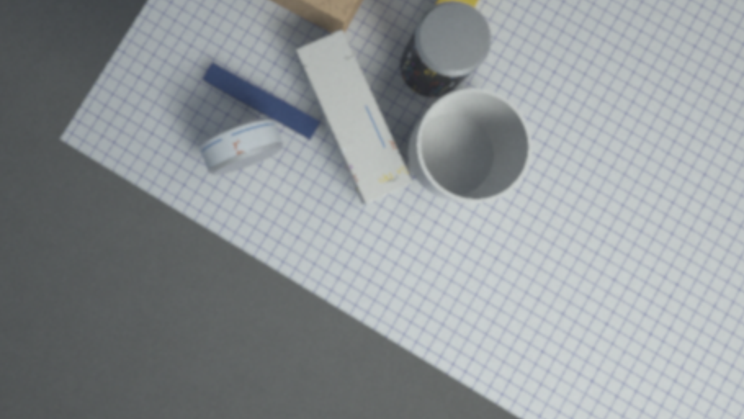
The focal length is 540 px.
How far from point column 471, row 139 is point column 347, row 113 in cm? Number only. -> 15.6
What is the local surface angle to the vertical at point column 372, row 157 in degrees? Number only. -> 90
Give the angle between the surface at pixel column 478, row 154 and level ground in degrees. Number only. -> 0
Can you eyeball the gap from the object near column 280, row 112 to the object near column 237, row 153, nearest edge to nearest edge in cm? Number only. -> 1.2
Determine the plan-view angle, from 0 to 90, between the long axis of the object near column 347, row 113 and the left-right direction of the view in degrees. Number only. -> 66
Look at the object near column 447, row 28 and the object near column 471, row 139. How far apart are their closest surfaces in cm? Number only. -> 1.2
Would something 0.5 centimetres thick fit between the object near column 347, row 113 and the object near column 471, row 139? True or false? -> True
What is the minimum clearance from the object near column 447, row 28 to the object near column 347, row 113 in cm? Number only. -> 4.9
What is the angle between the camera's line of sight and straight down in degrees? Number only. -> 5
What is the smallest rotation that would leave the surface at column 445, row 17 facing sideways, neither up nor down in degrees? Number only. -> 90
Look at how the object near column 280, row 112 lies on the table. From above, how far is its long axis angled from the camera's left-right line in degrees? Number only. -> 29
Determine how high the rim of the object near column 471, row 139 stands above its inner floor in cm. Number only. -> 9.0
